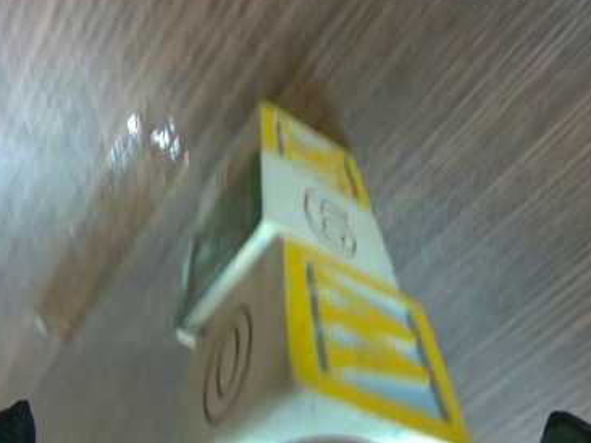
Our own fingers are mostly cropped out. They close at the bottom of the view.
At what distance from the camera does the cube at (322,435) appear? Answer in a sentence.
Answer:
The camera is separated from the cube at (322,435) by 6.4 centimeters.
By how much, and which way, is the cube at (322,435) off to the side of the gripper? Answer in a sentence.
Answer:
The horizontal offset in the image from the tool tip to the cube at (322,435) is 0.5 centimeters right.
